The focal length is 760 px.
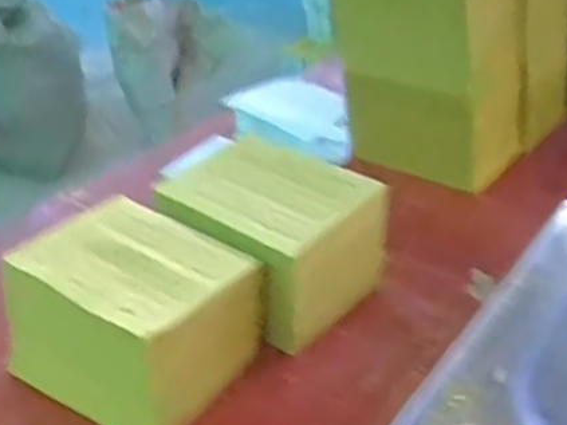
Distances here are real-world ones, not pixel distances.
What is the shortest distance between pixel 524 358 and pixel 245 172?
0.946 ft

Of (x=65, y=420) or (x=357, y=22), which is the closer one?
(x=65, y=420)

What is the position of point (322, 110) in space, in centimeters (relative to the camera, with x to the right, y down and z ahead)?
(4.5, -11.9, 88.1)

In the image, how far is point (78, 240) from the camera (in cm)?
57.5

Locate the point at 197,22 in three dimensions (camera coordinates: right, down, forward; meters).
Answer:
(-0.266, -0.591, 2.376)

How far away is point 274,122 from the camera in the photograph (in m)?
0.90

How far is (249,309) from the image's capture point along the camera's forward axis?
22.38 inches

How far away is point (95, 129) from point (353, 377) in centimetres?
211.0

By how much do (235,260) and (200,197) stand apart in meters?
0.08

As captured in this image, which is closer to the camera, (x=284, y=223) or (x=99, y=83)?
(x=284, y=223)

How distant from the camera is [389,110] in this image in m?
0.84

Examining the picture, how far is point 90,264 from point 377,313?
0.24 m

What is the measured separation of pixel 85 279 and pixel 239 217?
0.12 meters

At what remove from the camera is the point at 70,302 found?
52.6 centimetres

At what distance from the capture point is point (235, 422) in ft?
1.80

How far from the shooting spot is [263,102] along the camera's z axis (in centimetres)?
93.2

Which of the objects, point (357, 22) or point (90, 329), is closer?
point (90, 329)

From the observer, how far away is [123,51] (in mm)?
2240

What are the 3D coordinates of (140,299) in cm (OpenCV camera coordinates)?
(-9.9, 6.0, 52.6)

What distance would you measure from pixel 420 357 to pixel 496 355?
5.93 inches

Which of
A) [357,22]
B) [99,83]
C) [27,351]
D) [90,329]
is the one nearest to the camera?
[90,329]

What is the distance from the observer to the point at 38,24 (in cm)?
231.0

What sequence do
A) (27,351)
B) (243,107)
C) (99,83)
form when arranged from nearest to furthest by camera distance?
(27,351) < (243,107) < (99,83)
